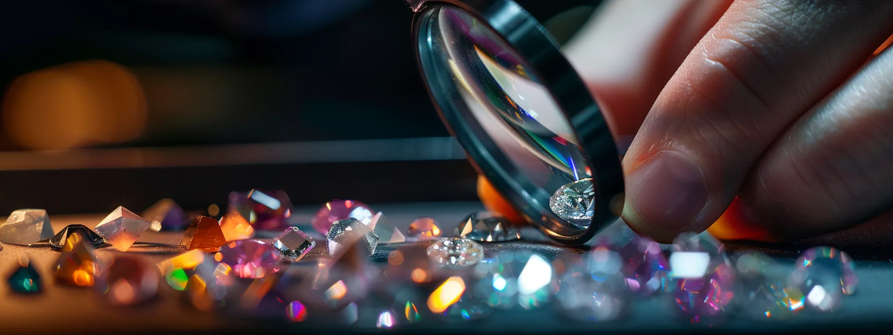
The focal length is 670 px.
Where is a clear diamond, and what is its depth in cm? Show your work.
Location: (487, 228)
Edges: (456, 227), (518, 232)
Size in the image = sqrt((518 - 456)^2 + (232 - 227)^2) = 62 px
Real size ≈ 1.1 cm
Depth = focal length * real size / size in the image = 670 * 1.1 / 62 = 11.9 cm
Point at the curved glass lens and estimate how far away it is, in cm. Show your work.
Location: (510, 111)
Edges: (433, 9), (590, 218)
Size in the image = sqrt((590 - 433)^2 + (218 - 9)^2) = 261 px
Real size ≈ 4.3 cm
Depth = focal length * real size / size in the image = 670 * 4.3 / 261 = 11.0 cm
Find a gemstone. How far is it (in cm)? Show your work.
Location: (701, 275)
Edges: (692, 233), (711, 315)
Size in the image = sqrt((711 - 692)^2 + (315 - 233)^2) = 84 px
Real size ≈ 1.2 cm
Depth = focal length * real size / size in the image = 670 * 1.2 / 84 = 9.6 cm
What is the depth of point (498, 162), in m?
0.129
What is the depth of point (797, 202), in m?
0.104
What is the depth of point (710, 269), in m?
0.095
